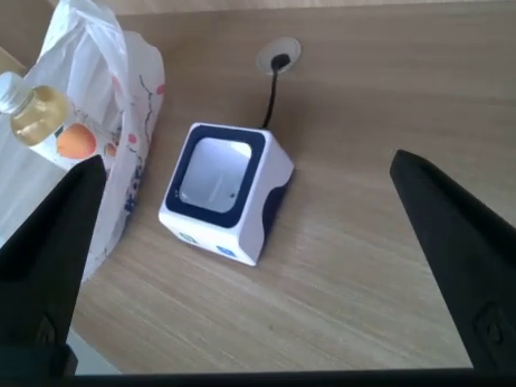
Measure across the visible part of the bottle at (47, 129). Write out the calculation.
Physical span ~ 6.5 cm
Edges: (34, 150), (68, 98)
Apparent span = sqrt((68 - 34)**2 + (150 - 98)**2) = 62 px
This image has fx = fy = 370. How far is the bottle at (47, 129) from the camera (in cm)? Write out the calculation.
Distance from the camera = focal length * physical span / apparent span = 370 * 6.5 / 62 = 38.8 cm
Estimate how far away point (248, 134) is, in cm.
33.1
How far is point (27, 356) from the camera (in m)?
0.061
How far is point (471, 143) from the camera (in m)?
0.306
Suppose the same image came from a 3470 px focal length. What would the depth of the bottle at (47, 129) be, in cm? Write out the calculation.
Distance from the camera = focal length * physical span / apparent span = 3470 * 6.5 / 62 = 363.8 cm
